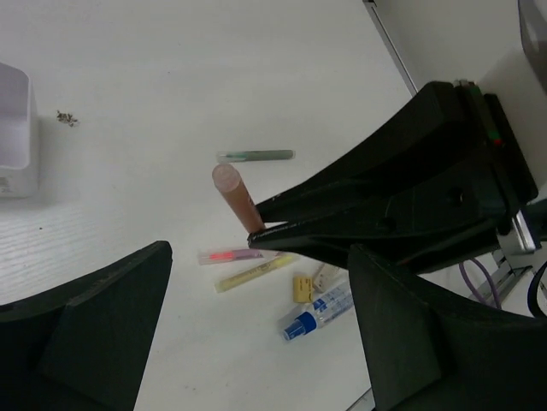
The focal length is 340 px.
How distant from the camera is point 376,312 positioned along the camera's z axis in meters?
0.111

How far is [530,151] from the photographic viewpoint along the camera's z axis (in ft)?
0.407

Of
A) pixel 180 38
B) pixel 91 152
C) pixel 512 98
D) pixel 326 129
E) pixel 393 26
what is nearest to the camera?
pixel 512 98

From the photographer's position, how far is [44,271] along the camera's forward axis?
30.7cm

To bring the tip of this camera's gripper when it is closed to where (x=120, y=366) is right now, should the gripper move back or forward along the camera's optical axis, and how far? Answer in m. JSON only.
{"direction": "back", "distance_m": 0.048}

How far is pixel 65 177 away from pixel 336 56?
487 millimetres

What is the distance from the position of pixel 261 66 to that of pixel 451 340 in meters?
0.508

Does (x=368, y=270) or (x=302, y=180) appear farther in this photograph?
(x=302, y=180)

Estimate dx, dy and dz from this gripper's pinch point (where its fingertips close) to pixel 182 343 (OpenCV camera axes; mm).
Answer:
(-85, 121, 194)

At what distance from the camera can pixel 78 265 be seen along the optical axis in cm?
32.1

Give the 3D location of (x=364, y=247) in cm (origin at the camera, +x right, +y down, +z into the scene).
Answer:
(3.8, 1.5, 13.5)

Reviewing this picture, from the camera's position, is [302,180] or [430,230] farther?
[302,180]

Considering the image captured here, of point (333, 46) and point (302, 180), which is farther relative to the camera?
point (333, 46)

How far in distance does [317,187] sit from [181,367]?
26.2 centimetres

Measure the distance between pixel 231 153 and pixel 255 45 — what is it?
0.198 metres

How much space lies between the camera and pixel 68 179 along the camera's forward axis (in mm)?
339

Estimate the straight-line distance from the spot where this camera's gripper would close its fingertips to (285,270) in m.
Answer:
0.283

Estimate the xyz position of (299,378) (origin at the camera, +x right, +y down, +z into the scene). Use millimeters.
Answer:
(35, 197, 392)

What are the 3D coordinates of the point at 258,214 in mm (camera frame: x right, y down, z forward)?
(-6, 2, 179)

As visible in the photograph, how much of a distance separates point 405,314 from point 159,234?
320mm

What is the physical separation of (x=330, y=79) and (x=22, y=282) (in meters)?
0.517

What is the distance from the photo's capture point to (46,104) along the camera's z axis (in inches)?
13.75

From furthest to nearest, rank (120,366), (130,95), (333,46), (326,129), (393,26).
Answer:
1. (393,26)
2. (333,46)
3. (326,129)
4. (130,95)
5. (120,366)

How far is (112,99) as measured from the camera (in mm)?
385

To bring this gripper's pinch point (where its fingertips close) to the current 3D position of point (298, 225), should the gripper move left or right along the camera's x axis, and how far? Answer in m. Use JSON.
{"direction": "right", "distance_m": 0.020}

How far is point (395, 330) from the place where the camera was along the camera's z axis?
94 millimetres

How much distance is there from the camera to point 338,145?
0.534 m
